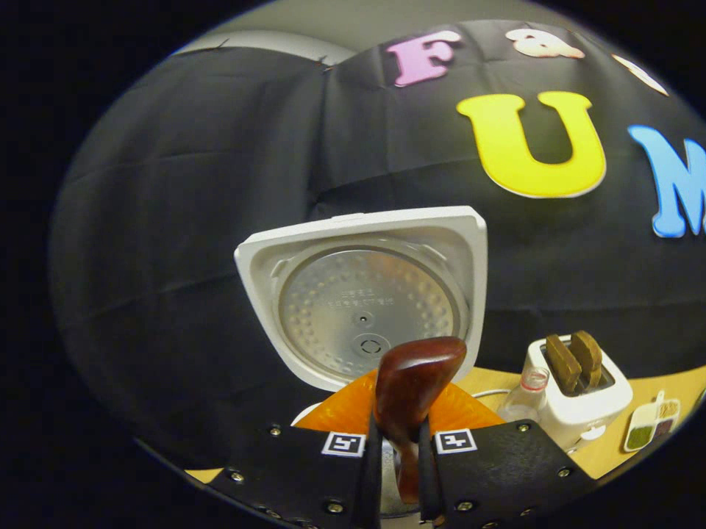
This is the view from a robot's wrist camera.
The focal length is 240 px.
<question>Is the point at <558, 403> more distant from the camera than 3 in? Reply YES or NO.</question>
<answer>YES</answer>
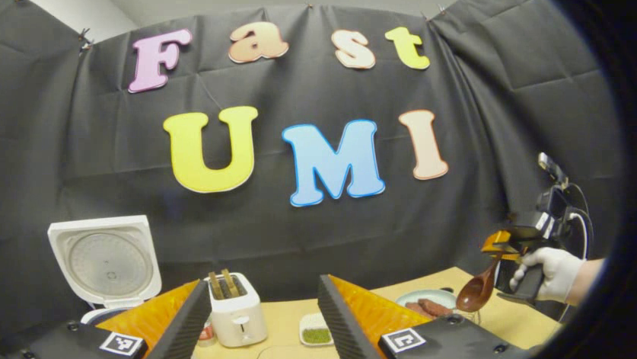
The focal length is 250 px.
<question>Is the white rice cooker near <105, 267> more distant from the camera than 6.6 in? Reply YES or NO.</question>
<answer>YES</answer>
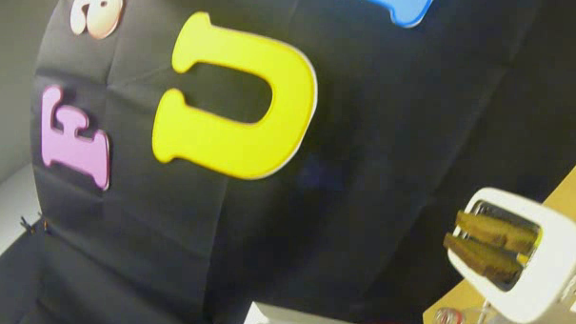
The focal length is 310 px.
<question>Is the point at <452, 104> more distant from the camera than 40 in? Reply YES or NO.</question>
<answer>NO</answer>
